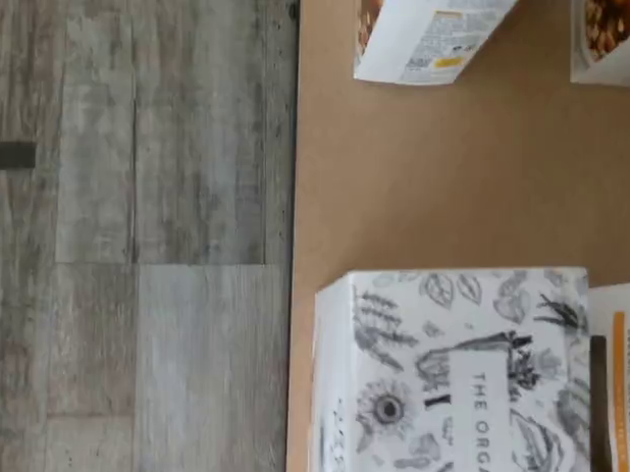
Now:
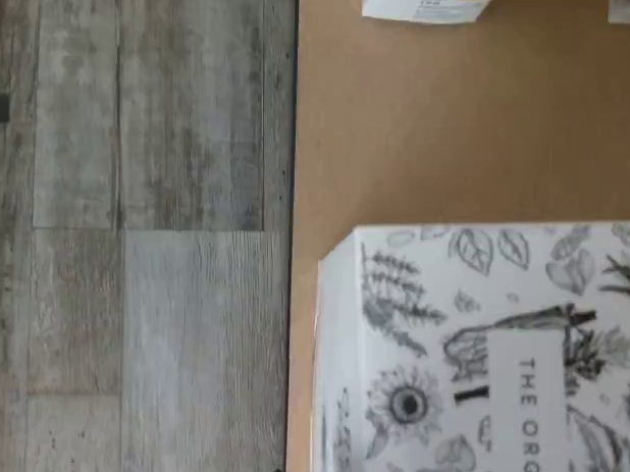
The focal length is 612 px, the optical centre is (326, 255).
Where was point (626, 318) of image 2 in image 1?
[555, 342]
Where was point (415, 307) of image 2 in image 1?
[394, 333]
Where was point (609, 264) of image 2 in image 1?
[542, 300]
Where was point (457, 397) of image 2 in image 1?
[426, 403]
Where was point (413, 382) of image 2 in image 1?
[392, 392]
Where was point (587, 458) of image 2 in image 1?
[526, 450]
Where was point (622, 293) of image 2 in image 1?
[552, 322]
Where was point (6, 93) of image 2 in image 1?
[32, 141]
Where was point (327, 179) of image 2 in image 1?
[323, 221]
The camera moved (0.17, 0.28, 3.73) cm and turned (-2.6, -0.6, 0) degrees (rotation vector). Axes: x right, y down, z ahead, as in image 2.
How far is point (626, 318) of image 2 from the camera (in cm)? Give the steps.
Match in image 1: (555, 342)
Lens distortion: small
Corrected for the turn = (555, 342) rotated by (2.6, 0.6, 0) degrees = (561, 314)
Shift in x = 561 - 626 = -65 px
Pixels from centre = 561 - 326 = 235 px
Depth = (focal length * move right - pixels from centre * move ahead) / shift = (612 * 0.17 - 235 * 3.73) / (-65) = (104.04 - 876.55) / (-65) = -772.51 / (-65) = 11.9 cm
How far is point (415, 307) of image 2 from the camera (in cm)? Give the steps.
Match in image 1: (394, 333)
Lens distortion: small
Corrected for the turn = (394, 333) rotated by (2.6, 0.6, 0) degrees = (400, 305)
Shift in x = 400 - 415 = -15 px
Pixels from centre = 400 - 326 = 74 px
Depth = (focal length * move right - pixels from centre * move ahead) / shift = (612 * 0.17 - 74 * 3.73) / (-15) = (104.04 - 276.02) / (-15) = -171.98 / (-15) = 11.5 cm
